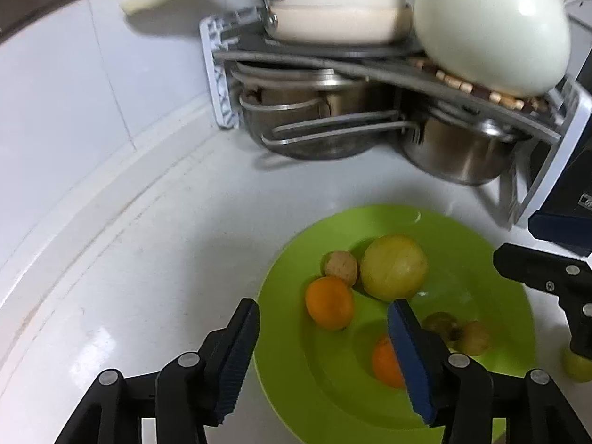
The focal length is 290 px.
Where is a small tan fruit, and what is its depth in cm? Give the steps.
Position in the image: (341, 268)
Opposite edges: (324, 258), (358, 272)
Span in pixels = sqrt((358 - 324)^2 + (272 - 258)^2) = 37 px
Actual span ≈ 2.7 cm
Depth = focal length * actual span / span in pixels = 290 * 2.7 / 37 = 21.2 cm
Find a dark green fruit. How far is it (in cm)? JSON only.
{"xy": [440, 324], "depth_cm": 17.6}
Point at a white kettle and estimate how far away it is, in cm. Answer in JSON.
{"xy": [492, 25], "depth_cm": 14.2}
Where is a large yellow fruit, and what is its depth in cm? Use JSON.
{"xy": [394, 261], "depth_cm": 18.9}
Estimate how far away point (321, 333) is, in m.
0.197
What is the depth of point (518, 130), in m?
0.237
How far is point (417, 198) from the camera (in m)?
0.296
